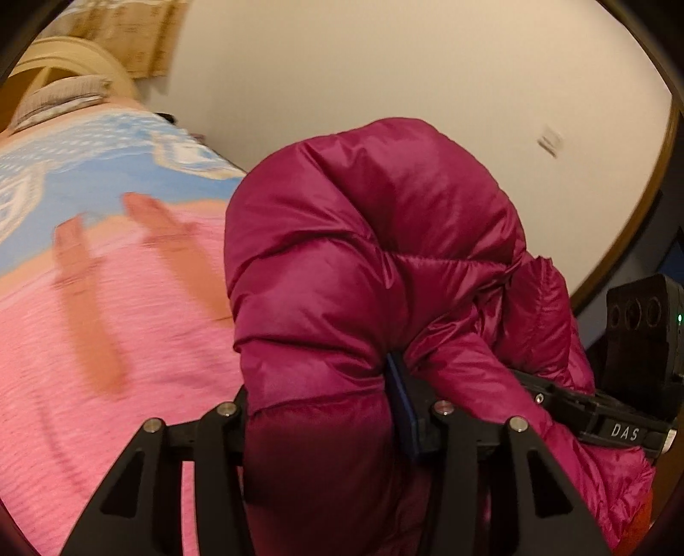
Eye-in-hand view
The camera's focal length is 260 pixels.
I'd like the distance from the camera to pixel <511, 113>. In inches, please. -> 28.0
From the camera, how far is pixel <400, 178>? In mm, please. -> 104
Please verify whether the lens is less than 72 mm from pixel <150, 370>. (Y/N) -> N
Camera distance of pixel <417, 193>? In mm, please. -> 105
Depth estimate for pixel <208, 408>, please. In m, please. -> 0.135
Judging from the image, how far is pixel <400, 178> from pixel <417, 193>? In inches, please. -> 0.4
